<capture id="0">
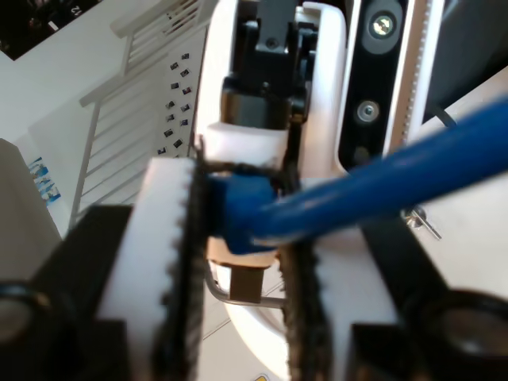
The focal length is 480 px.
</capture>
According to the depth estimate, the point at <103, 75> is 399 centimeters from the camera.
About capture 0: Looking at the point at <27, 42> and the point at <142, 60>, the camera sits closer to the point at <27, 42>.
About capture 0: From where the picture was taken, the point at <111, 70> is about 398 centimeters away.
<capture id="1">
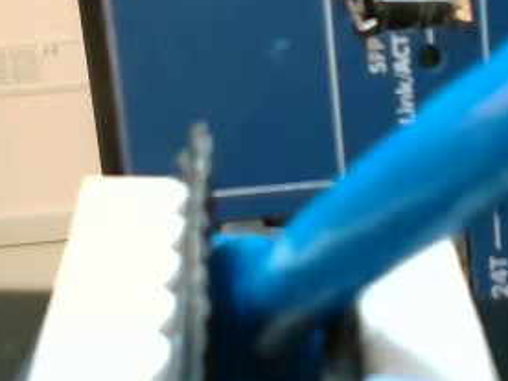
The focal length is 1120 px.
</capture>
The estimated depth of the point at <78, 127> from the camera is 303 centimeters.
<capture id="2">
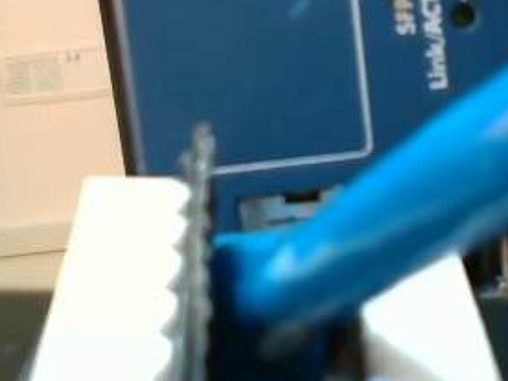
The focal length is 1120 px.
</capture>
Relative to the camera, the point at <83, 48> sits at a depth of 305 centimeters.
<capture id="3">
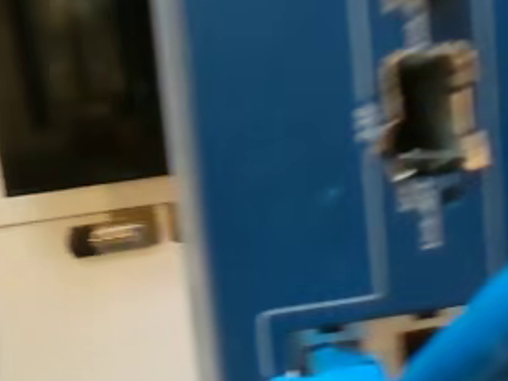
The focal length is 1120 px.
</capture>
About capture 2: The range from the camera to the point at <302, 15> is 11 centimeters.
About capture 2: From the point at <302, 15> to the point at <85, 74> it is 299 centimeters.
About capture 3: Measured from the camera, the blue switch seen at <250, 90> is 14 centimeters away.
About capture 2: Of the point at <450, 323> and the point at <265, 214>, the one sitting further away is the point at <265, 214>.
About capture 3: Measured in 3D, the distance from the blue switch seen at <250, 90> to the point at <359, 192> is 2 centimeters.
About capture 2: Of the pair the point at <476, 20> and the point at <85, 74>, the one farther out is the point at <85, 74>.
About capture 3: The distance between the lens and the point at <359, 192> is 15 centimeters.
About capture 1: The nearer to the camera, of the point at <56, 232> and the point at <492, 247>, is the point at <492, 247>.
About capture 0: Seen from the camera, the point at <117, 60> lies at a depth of 395 centimeters.
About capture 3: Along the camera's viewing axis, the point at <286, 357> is 15 centimeters out.
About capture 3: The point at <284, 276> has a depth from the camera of 15 centimeters.
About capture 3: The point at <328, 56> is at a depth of 14 centimeters.
